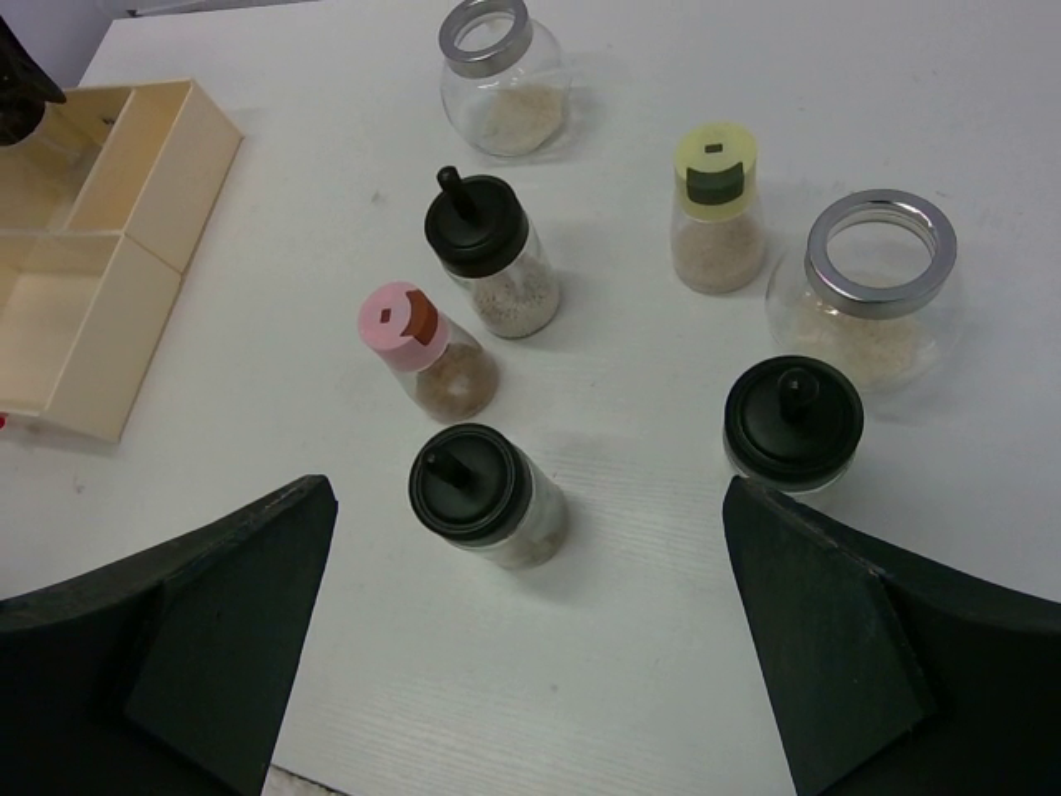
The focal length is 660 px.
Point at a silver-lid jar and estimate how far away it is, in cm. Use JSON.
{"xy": [506, 78], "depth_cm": 47.4}
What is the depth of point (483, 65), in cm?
46.4
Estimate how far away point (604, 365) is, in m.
0.456
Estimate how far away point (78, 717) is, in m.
0.068
